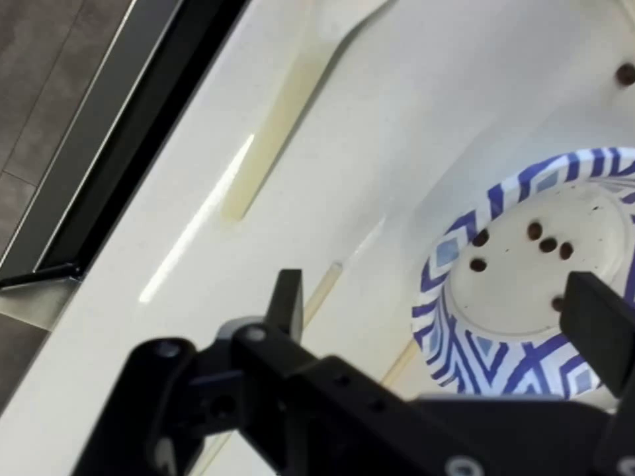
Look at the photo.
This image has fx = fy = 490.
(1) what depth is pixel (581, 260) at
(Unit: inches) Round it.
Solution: Depth: 10 in.
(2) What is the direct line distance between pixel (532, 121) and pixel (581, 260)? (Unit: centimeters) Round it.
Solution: About 9 cm apart.
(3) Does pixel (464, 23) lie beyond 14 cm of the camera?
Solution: Yes
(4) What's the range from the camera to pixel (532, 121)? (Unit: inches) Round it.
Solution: About 9 in.
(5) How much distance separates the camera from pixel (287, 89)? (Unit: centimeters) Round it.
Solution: It's 20 cm away.
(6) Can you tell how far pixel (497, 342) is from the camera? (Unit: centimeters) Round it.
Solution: Roughly 28 cm.
